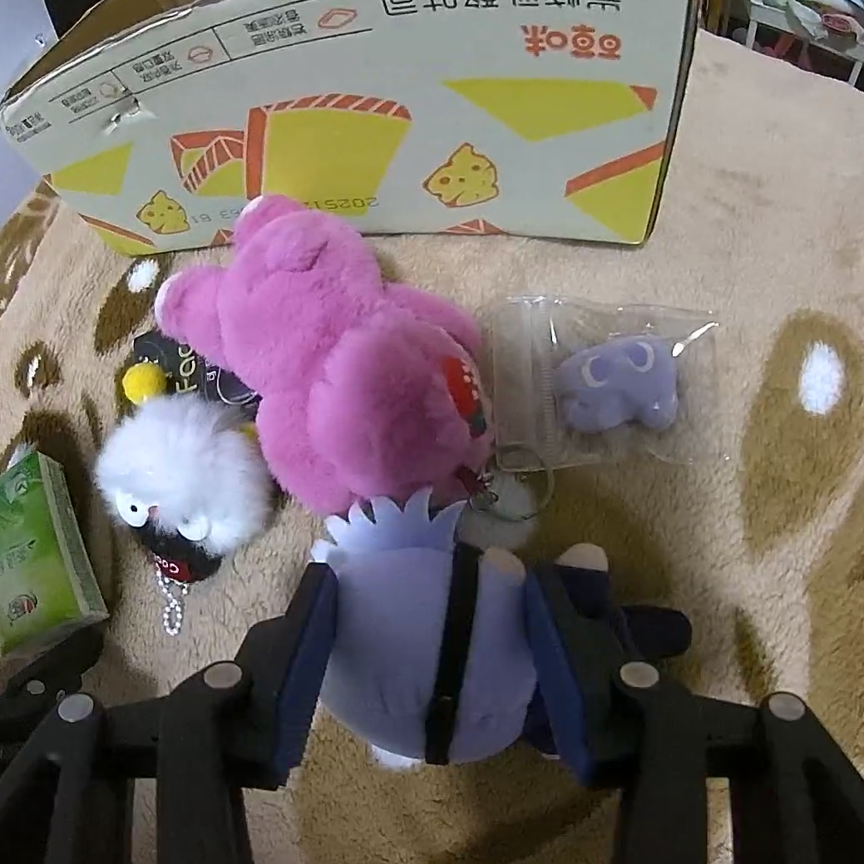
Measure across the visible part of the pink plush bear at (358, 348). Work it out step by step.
Real size ≈ 6.4 cm
Opposite edges: (260, 442), (420, 290)
Size in pixels = √((420 − 260)² + (442 − 290)²) = 221 px
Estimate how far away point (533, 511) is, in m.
0.154
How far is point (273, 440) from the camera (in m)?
0.139
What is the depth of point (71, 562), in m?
0.161
